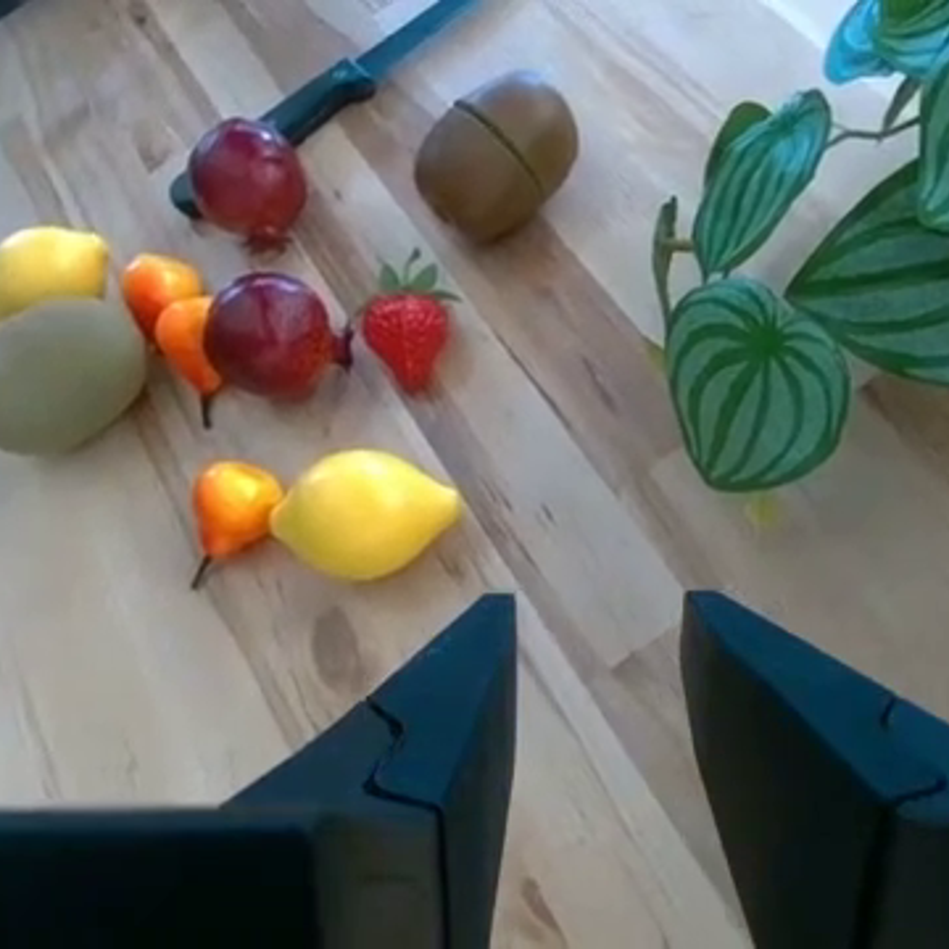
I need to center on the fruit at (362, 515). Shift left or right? Left.
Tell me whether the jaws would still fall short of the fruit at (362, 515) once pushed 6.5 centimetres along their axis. Yes.
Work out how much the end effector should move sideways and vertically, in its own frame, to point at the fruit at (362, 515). 6.6 centimetres to the left, 5.3 centimetres down.
